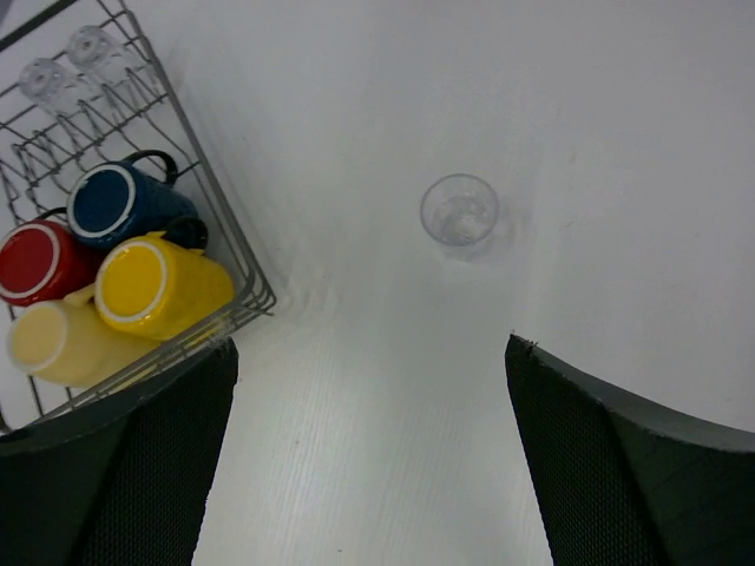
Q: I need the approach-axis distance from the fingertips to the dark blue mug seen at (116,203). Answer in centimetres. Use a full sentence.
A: In the pointing direction, the distance still to close between the jaws and the dark blue mug seen at (116,203) is 23.6 cm.
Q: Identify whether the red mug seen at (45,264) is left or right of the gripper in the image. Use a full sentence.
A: To center on the red mug seen at (45,264), the arm must translate left.
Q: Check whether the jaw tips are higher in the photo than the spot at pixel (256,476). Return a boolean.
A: True.
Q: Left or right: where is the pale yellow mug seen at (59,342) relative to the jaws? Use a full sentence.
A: From the hand's current position, the pale yellow mug seen at (59,342) is to the left.
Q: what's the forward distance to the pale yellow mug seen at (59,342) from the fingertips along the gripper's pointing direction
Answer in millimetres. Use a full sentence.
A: The approach-axis offset between the TCP and the pale yellow mug seen at (59,342) is 118 mm.
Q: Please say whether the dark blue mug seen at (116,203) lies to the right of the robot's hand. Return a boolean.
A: False
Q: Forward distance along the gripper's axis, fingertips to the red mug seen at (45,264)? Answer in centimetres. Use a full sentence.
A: The along-axis distance from the fingertips to the red mug seen at (45,264) works out to 19.4 cm.
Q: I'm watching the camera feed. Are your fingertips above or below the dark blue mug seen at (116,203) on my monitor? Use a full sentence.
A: The fingertips appear below the dark blue mug seen at (116,203) in the photo.
